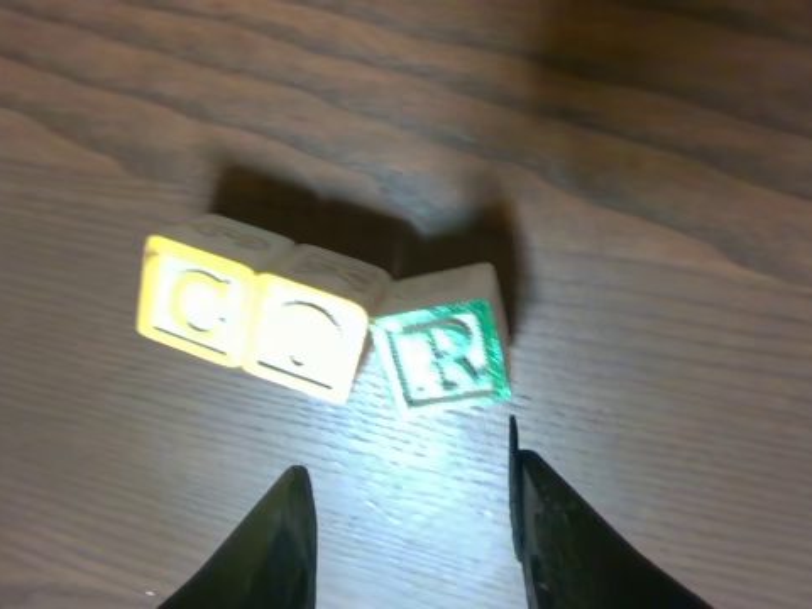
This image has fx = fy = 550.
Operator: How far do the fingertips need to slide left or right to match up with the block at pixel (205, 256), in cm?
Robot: From here, 4.9 centimetres to the left.
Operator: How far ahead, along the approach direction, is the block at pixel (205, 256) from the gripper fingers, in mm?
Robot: Something like 59 millimetres.
